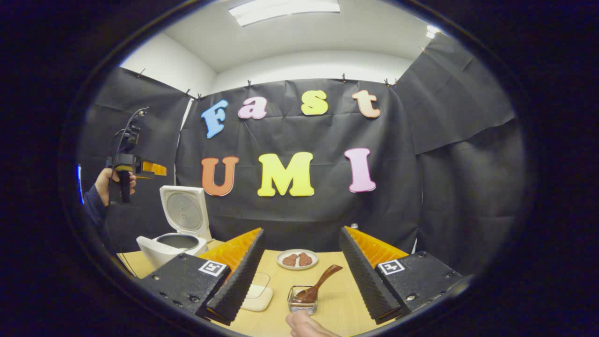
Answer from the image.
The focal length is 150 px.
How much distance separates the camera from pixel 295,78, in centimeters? About 118.0 cm.
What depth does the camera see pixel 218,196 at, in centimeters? About 93.9 cm.
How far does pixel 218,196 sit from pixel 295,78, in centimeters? About 133.8 cm.
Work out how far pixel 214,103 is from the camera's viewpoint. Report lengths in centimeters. About 110.9 cm.
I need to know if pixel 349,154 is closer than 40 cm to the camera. No.
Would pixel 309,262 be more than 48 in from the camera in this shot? No.
